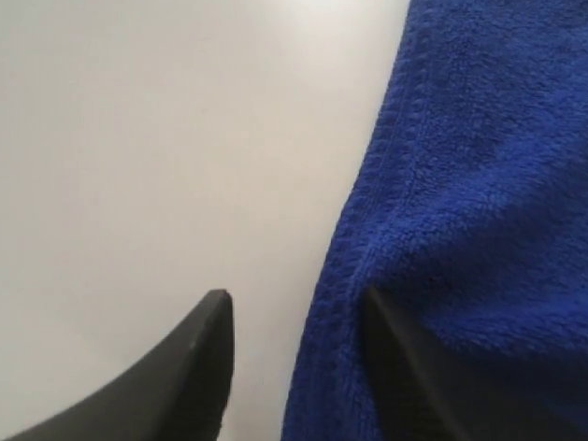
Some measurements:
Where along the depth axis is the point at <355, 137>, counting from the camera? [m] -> about 0.154 m
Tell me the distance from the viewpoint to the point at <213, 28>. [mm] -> about 181 mm
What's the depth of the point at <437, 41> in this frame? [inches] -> about 6.1 in
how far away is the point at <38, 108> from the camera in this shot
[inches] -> about 7.6 in
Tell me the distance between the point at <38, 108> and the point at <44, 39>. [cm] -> about 3.5 cm
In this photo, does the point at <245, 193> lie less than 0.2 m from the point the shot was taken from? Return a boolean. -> true
